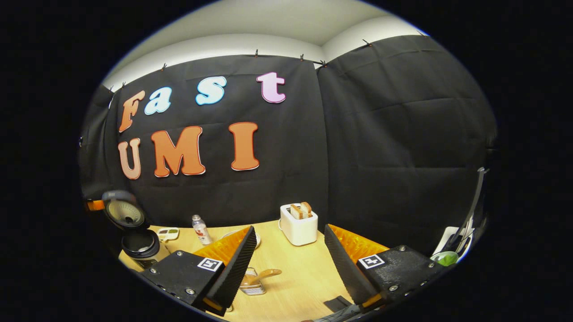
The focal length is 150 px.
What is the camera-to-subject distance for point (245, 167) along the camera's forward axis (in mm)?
815

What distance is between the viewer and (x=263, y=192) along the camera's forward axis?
34.00 inches

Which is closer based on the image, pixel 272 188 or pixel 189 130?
pixel 189 130

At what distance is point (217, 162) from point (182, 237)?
0.574 metres

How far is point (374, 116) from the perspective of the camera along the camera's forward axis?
2.115ft

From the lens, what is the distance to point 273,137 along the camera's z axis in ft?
2.815

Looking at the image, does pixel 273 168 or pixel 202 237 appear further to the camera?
pixel 273 168

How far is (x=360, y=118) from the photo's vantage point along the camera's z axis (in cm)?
73.4

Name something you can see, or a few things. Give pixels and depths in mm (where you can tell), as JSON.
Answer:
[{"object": "wire chopstick holder", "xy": [251, 289]}, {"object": "open pot", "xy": [139, 246]}, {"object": "small bottle", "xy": [200, 229], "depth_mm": 495}, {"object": "wooden spoon", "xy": [264, 273]}, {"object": "lid", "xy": [123, 212]}, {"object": "wooden table", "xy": [291, 273]}]

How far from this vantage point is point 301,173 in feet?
3.063

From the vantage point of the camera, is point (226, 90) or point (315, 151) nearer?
point (226, 90)

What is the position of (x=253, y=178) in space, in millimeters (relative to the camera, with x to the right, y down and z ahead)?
(-209, 102, 835)

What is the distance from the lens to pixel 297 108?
2.945 feet

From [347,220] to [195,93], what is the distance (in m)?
1.342

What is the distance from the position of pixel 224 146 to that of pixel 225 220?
1.731 ft

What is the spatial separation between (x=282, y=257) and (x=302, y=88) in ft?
3.738

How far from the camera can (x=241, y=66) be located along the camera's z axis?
0.718 metres

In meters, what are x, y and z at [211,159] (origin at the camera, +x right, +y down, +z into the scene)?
(-0.439, -0.024, 0.739)
